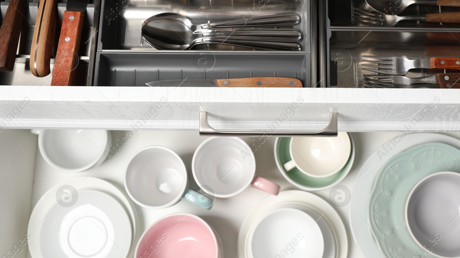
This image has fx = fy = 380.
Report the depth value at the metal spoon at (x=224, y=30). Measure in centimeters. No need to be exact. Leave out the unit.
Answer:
51
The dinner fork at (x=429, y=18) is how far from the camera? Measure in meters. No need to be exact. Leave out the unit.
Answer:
0.52
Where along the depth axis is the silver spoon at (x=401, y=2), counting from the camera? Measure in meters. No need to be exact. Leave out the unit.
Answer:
0.53
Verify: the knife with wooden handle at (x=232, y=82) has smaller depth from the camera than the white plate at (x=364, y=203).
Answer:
Yes
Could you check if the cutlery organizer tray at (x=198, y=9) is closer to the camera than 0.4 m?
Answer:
No
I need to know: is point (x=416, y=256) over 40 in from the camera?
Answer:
No
